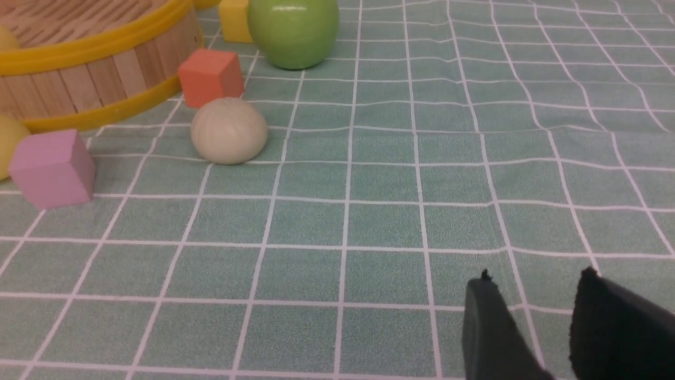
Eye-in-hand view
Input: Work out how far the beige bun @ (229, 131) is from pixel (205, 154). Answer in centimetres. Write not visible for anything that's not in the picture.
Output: About 2.6 centimeters
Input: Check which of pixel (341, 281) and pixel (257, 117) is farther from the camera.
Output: Pixel (257, 117)
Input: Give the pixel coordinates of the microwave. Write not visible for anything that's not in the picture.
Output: not visible
